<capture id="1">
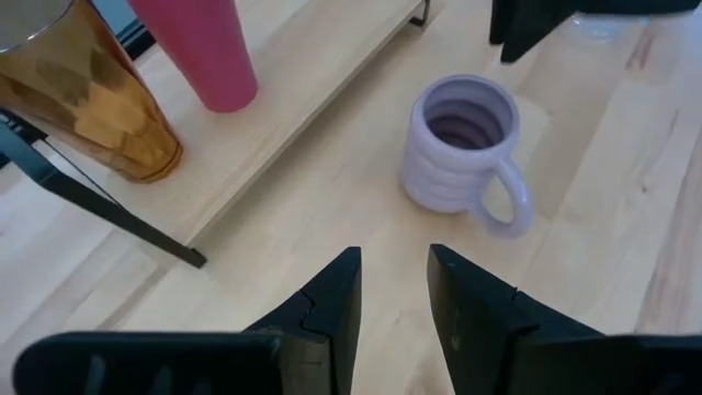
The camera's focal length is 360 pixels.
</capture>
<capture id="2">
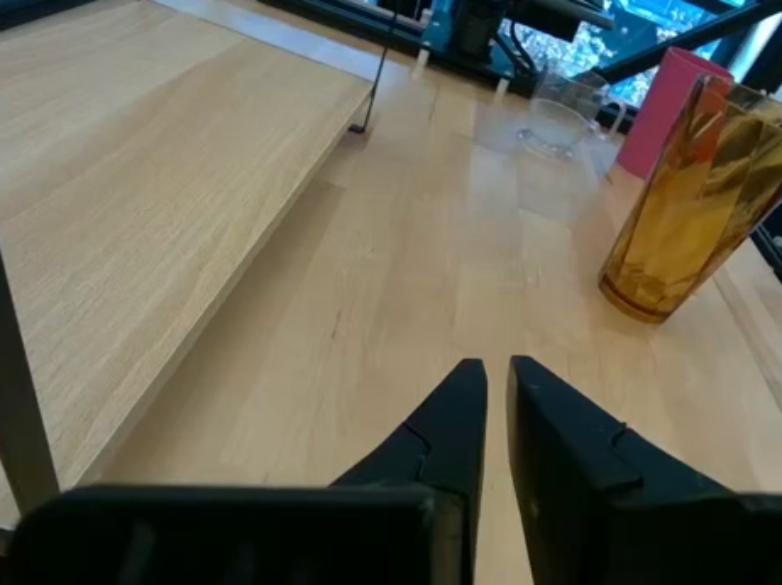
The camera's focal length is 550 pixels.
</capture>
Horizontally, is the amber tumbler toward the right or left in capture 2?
right

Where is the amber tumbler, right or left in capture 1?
left

